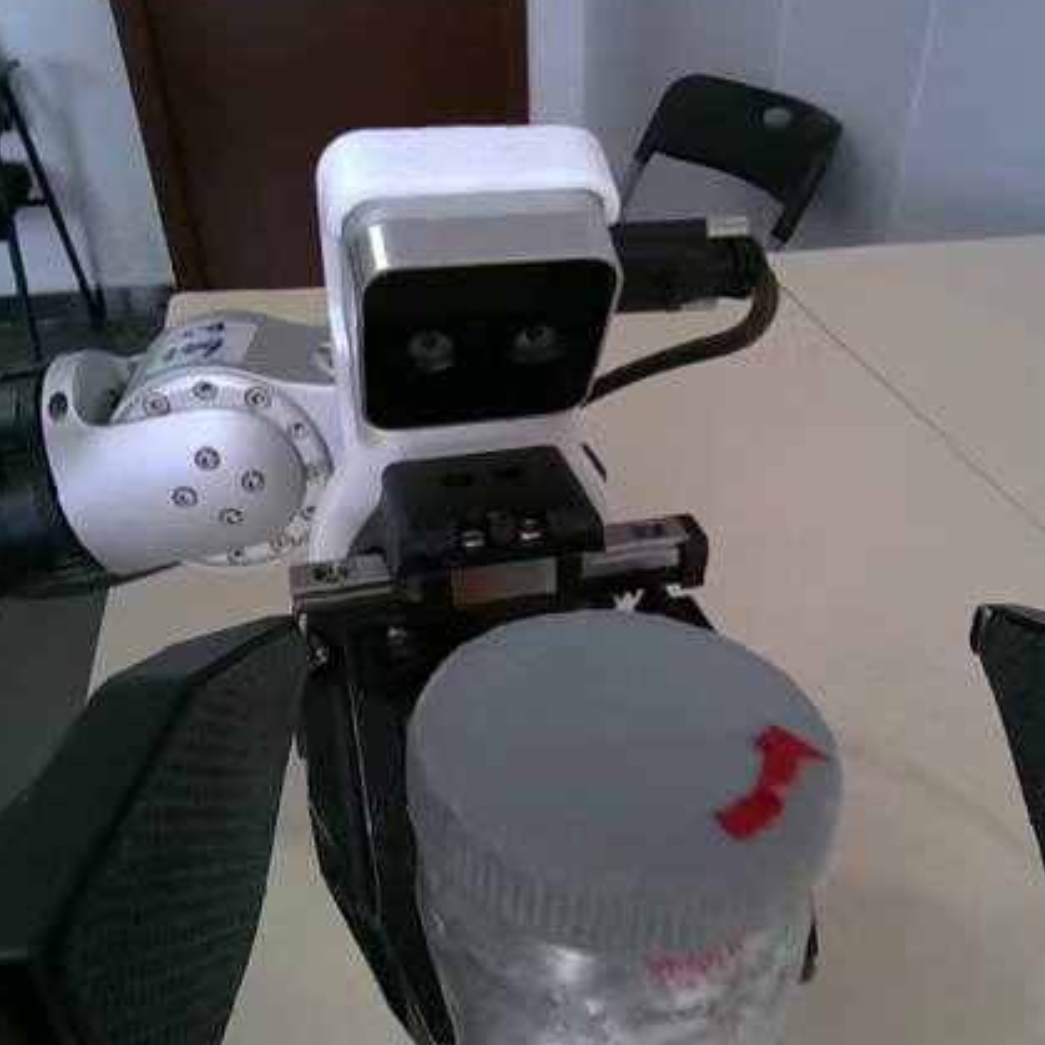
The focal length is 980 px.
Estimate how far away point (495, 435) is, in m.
0.182
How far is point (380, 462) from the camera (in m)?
0.181
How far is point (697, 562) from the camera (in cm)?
17.7
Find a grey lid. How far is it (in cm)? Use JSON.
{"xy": [582, 741], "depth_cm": 9.3}
